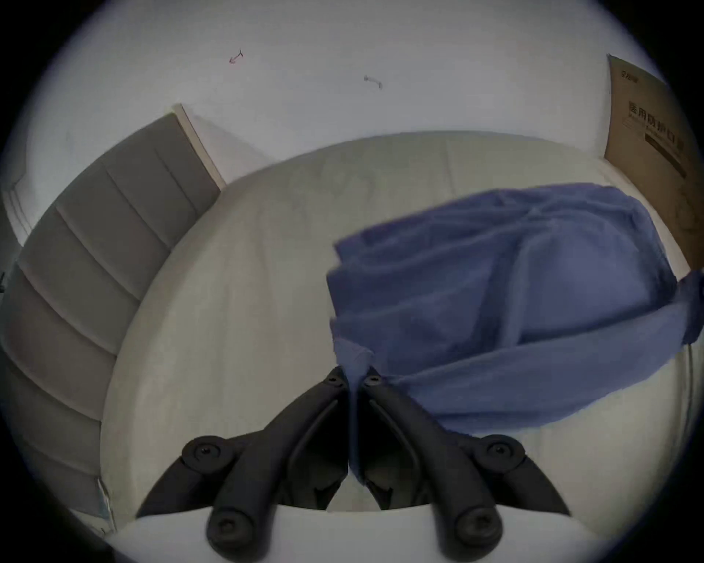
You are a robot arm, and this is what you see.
At what distance from the camera does the spot at [214, 236] appear? No need to be exact.
34 cm.

I wonder if the spot at [216, 362] is further away from the camera than the spot at [231, 257].
No.

what is distance of the spot at [302, 201] to the camera
No need to be exact.
31 cm.

How distant is the spot at [294, 125] from the spot at [488, 304]? No need to be exact.
66 cm.

